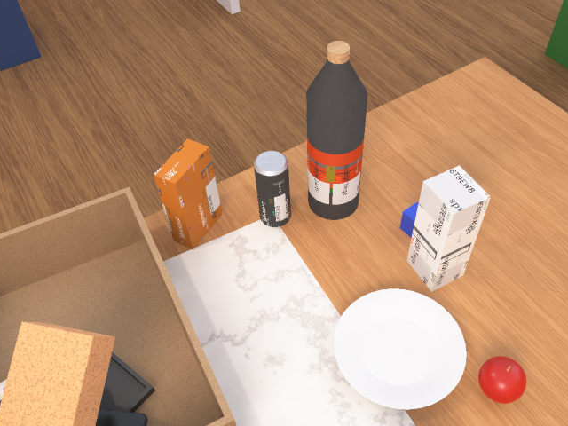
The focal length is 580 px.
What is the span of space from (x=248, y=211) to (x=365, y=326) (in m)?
0.292

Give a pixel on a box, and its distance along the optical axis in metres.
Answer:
(189, 193), 0.878 metres

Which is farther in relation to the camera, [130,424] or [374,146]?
[374,146]

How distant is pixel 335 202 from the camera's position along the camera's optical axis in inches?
37.36

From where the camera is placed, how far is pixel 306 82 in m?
2.301

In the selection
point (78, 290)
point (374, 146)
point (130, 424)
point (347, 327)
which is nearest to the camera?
point (130, 424)

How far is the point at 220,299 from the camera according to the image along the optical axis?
89.3 centimetres

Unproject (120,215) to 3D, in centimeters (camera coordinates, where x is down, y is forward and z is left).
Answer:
(0.3, 90.8, 25.2)

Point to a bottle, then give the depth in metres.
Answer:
[335, 135], 0.835 metres

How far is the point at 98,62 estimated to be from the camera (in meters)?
2.435

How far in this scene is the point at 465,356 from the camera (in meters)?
0.792

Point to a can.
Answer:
(272,188)

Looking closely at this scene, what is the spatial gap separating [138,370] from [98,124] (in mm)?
1546

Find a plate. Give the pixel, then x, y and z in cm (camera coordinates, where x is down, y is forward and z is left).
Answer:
(399, 349), at (19.4, 82.2, -16.5)

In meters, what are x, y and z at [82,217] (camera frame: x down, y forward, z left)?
(0.007, 0.877, 0.298)

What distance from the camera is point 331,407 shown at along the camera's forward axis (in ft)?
2.550

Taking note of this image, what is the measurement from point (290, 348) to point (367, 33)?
195.8 centimetres

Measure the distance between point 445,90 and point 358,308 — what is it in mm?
562

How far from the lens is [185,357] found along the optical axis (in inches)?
32.75

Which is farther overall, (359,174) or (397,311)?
(359,174)

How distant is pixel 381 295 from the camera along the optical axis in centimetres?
86.3
